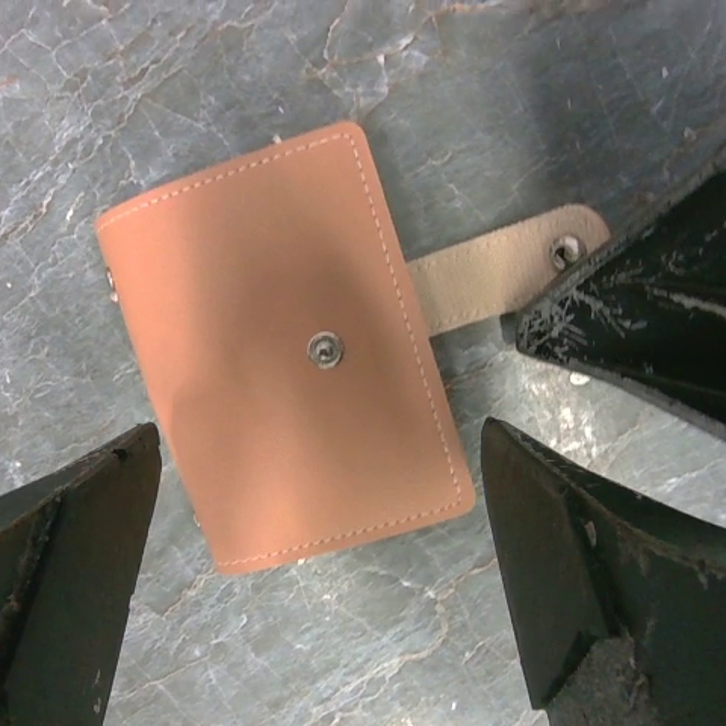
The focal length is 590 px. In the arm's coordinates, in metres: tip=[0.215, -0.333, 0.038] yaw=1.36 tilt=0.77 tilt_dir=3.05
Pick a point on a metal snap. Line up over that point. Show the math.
Metal snap: pixel (325, 348)
Going straight down, the gripper lands at: (321, 438)
Offset right in the picture ≈ 0.001 m
Offset up in the picture ≈ 0.023 m
Picture right, in the arm's axes = (cos(yaw), sin(yaw)) = (cos(1.36), sin(1.36)) = (0.209, 0.978)
Picture up, in the arm's axes = (-sin(yaw), cos(yaw)) = (-0.978, 0.209)
Move = offset right × picture right + offset up × picture up = 0.001 × (0.209, 0.978) + 0.023 × (-0.978, 0.209) = (-0.022, 0.006) m
Goal = tip + move = (0.215, -0.333) + (-0.022, 0.006) = (0.193, -0.327) m
Length of the move = √((-0.022)² + 0.006²) = 0.023 m
Lined up to begin with (within 0.02 m)? 0.023 ≥ 0.02, so no
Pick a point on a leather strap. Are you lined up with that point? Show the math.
Leather strap: pixel (487, 276)
Going straight down, the gripper lands at: (321, 438)
Offset right in the picture ≈ 0.044 m
Offset up in the picture ≈ 0.042 m
Picture right, in the arm's axes = (cos(yaw), sin(yaw)) = (cos(1.36), sin(1.36)) = (0.209, 0.978)
Picture up, in the arm's axes = (-sin(yaw), cos(yaw)) = (-0.978, 0.209)
Move = offset right × picture right + offset up × picture up = 0.044 × (0.209, 0.978) + 0.042 × (-0.978, 0.209) = (-0.032, 0.052) m
Goal = tip + move = (0.215, -0.333) + (-0.032, 0.052) = (0.183, -0.281) m
Length of the move = √((-0.032)² + 0.052²) = 0.061 m
Lined up (within 0.02 m)? 0.061 ≥ 0.02, so no
